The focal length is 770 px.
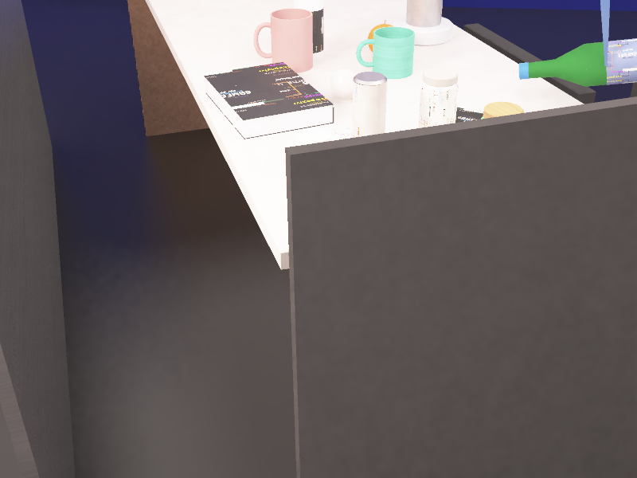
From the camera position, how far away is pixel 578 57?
4.493ft

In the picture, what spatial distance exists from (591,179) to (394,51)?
0.649m

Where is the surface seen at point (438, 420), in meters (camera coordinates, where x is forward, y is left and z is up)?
(1.133, -0.176, -0.266)

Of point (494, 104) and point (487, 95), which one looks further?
point (487, 95)

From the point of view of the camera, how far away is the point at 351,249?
92.5 cm

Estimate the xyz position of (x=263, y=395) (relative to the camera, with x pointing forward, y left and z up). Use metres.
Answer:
(1.760, 0.124, -0.357)

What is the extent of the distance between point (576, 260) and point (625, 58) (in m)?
0.480

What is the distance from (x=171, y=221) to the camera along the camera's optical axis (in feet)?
7.960

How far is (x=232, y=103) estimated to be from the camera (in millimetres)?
1365

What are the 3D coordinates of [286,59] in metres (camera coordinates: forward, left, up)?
(1.580, 0.066, 0.368)

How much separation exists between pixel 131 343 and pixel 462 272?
3.767ft

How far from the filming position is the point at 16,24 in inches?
86.03

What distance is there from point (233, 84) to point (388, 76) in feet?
1.063

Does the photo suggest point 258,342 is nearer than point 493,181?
No

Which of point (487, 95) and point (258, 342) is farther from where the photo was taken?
point (258, 342)

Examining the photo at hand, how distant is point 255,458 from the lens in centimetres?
160.2

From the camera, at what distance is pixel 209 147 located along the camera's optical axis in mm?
2887

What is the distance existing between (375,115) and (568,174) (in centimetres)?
33.9

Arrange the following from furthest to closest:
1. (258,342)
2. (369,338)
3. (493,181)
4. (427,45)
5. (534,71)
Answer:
(258,342) > (427,45) > (534,71) > (369,338) > (493,181)

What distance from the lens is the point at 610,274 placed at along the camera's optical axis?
108.9 centimetres

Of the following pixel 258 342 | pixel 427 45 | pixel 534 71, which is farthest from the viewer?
pixel 258 342

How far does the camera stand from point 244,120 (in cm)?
130.4

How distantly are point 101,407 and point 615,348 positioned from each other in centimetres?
111.2
